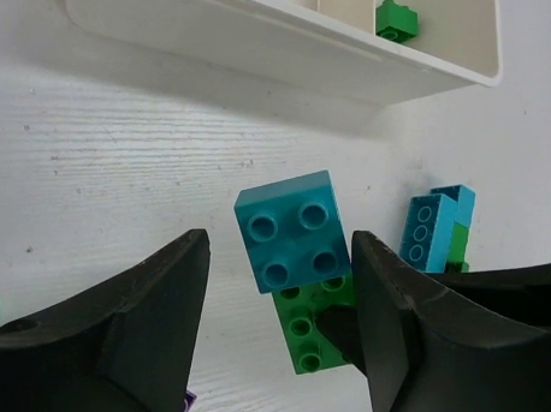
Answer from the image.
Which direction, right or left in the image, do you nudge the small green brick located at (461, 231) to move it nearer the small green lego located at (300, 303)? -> left
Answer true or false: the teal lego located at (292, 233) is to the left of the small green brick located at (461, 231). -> true
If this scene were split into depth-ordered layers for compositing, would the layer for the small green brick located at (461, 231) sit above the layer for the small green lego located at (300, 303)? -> no
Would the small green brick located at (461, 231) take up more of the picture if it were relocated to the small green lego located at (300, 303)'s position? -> yes
